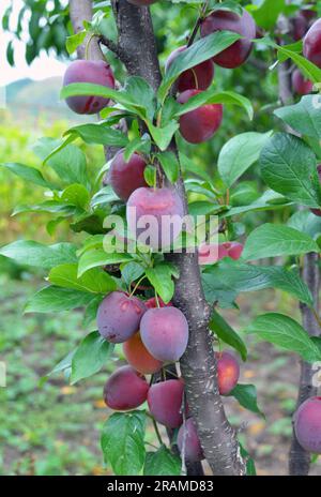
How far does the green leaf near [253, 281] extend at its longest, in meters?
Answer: Roughly 0.089m.
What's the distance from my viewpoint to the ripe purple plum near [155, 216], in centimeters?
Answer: Roughly 73.5cm.
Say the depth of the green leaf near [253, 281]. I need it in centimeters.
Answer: Roughly 84.5cm.
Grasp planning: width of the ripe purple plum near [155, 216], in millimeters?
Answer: Roughly 47mm.
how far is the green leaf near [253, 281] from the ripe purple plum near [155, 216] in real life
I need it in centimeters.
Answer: Roughly 14.6cm.
